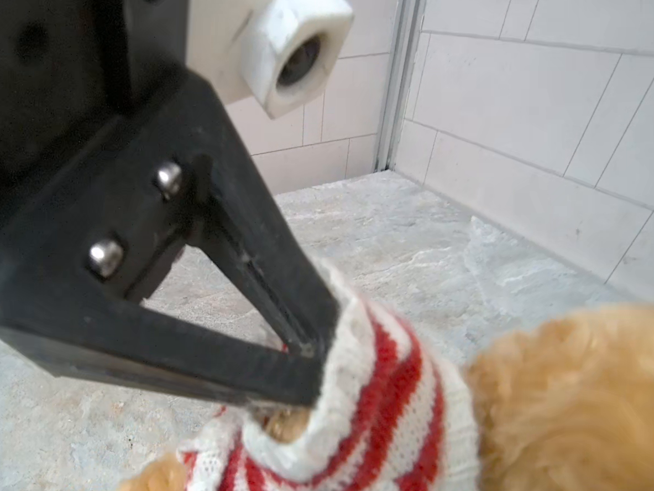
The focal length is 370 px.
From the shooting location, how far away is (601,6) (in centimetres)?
50.4

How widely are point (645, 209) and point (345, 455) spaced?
0.525 metres

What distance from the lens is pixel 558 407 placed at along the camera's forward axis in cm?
9.4

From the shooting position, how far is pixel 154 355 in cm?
6.6

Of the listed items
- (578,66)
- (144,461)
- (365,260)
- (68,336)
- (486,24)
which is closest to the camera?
(68,336)

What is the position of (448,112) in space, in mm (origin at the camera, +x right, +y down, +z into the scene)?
(179, -188, 679)

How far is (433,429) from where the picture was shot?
0.298ft

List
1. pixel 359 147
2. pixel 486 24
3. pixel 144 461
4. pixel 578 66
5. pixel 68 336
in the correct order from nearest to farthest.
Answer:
pixel 68 336
pixel 144 461
pixel 578 66
pixel 486 24
pixel 359 147

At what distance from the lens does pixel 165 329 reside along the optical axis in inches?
2.70

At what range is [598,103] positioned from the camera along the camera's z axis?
1.689 ft

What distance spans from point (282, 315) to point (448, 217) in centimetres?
54.6

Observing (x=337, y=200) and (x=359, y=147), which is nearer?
(x=337, y=200)

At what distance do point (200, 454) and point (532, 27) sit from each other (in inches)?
24.31

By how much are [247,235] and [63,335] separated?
0.045 meters

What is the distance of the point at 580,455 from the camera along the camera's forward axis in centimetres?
8.8

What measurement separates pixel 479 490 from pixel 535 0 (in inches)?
23.52

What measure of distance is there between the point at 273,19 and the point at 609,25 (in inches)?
20.16

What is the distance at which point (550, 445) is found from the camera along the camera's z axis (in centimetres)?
9.1

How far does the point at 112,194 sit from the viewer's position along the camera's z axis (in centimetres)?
6.8

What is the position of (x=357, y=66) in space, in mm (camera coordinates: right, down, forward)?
(40, -276, 702)

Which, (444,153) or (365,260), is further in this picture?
(444,153)

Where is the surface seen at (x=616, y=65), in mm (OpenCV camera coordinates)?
(290, -169, 500)

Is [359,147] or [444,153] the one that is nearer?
[444,153]
